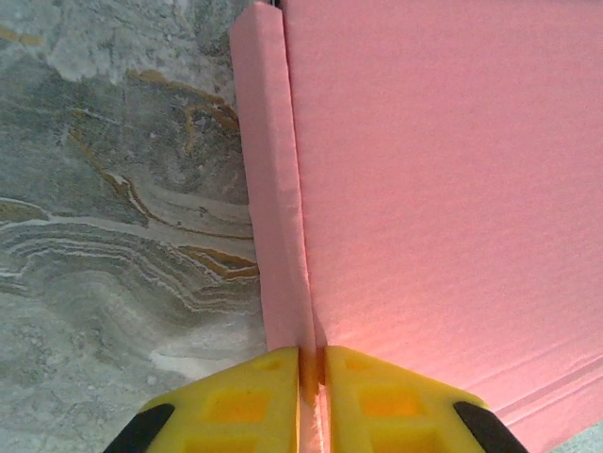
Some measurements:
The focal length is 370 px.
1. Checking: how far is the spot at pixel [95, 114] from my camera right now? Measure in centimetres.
8.2 cm
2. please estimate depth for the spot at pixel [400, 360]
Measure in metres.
0.128 m
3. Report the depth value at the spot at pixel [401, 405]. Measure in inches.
2.7 in
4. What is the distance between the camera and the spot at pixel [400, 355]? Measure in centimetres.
12.8 cm
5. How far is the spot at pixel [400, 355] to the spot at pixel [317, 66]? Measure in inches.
3.8 in
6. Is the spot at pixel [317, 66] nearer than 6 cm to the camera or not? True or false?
False
